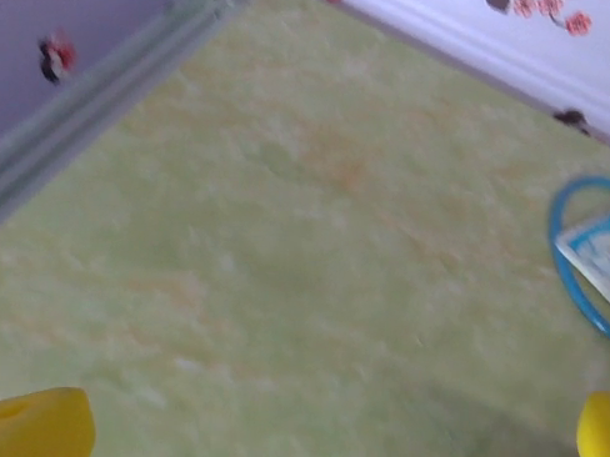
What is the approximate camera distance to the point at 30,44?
378mm

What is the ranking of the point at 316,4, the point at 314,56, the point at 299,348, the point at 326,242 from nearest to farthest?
1. the point at 299,348
2. the point at 326,242
3. the point at 314,56
4. the point at 316,4

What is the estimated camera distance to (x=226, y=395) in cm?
28.5

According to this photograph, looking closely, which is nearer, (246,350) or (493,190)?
(246,350)

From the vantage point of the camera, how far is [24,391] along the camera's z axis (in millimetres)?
267

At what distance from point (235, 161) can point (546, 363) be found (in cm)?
26.8

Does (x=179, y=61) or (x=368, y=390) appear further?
(x=179, y=61)

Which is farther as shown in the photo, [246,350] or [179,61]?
[179,61]

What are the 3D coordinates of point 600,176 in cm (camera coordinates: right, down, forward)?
(27.6, -4.8, 44.2)

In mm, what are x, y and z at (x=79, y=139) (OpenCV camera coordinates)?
(-168, -67, 374)

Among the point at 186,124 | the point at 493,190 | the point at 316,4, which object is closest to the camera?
the point at 186,124

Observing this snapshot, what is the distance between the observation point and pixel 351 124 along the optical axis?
1.380 feet

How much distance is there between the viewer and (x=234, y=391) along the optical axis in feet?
0.940

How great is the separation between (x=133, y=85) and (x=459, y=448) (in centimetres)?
36.8

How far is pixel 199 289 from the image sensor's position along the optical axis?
316 millimetres

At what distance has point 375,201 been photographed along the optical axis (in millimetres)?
381

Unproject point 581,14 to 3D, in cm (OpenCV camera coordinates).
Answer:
(24.9, -19.3, 42.8)

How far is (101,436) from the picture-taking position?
262 mm

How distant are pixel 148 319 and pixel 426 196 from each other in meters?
0.229

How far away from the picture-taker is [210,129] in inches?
15.27

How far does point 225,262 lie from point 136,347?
0.076 meters

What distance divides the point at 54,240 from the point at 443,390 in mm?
264

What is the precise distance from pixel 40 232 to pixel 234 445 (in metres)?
0.179
